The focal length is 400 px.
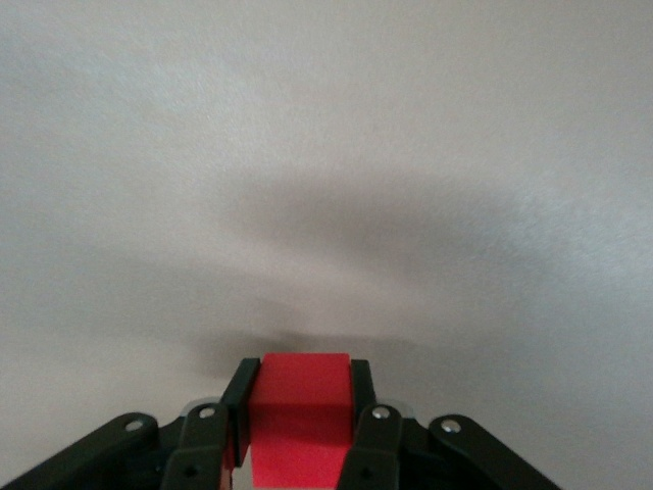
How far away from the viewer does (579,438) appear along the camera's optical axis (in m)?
0.206

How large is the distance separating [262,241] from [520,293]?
126 millimetres

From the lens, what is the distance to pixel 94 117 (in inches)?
6.87

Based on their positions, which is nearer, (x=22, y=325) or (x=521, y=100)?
(x=521, y=100)

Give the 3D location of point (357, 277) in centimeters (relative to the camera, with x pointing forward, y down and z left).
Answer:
(18.9, 1.3, -1.3)

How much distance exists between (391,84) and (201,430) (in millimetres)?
150

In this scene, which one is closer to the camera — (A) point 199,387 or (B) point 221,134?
(B) point 221,134

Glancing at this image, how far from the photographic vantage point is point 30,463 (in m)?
0.210

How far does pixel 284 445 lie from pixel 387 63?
0.156 metres

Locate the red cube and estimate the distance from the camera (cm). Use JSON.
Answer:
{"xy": [300, 419], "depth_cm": 13.1}

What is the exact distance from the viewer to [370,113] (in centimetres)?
17.3

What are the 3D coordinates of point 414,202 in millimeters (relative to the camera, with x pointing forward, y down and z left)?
(181, -21, -39)

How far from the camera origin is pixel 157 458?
0.105m

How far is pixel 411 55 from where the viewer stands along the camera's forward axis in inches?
6.63

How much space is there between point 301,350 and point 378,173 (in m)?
0.094

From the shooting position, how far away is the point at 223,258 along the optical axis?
0.187 meters

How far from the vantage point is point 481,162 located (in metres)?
0.177
